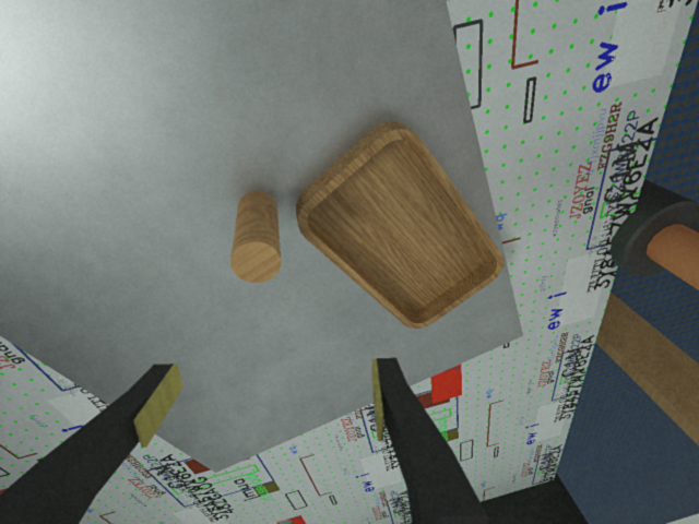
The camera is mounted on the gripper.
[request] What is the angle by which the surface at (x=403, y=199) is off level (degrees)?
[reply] 0 degrees
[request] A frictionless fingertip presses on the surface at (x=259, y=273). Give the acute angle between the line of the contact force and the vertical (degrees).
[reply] 0 degrees
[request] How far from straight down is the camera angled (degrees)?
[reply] 36 degrees
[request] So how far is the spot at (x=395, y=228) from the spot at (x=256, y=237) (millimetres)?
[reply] 144 mm
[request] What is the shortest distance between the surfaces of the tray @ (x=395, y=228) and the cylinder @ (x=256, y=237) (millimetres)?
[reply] 15 mm
